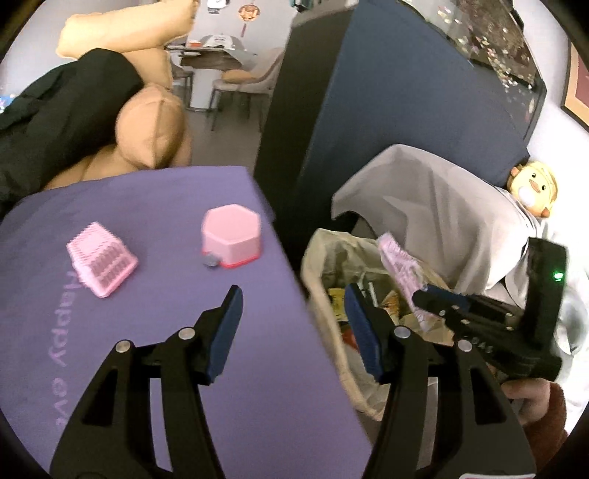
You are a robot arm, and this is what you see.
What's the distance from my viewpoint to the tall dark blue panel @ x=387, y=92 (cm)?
About 31.5 centimetres.
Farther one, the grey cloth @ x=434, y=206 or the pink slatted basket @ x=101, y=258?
The grey cloth.
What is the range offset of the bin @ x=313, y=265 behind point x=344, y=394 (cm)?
About 10.9 centimetres.
